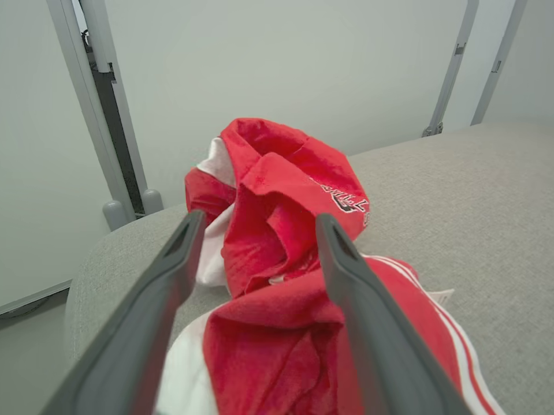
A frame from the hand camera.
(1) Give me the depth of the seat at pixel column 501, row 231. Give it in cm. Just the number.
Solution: 31.1
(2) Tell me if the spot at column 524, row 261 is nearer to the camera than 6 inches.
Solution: No
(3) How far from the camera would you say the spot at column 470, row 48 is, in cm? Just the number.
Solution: 91.7
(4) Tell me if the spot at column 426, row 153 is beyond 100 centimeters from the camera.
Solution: No
